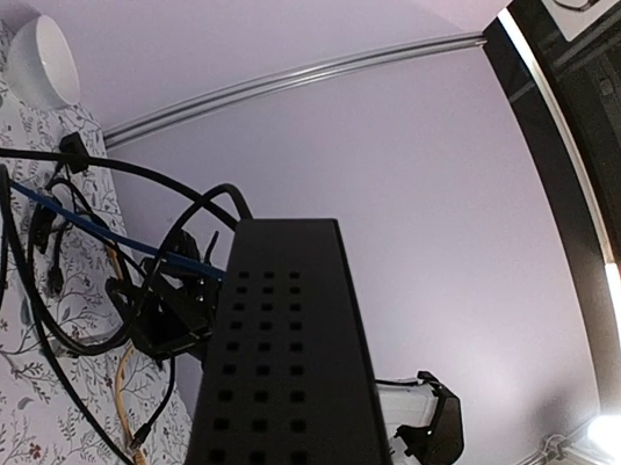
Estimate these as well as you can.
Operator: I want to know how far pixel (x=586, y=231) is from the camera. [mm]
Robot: ~1993 mm
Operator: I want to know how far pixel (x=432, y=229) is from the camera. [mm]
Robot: ~821 mm
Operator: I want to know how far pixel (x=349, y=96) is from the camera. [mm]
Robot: ~832 mm
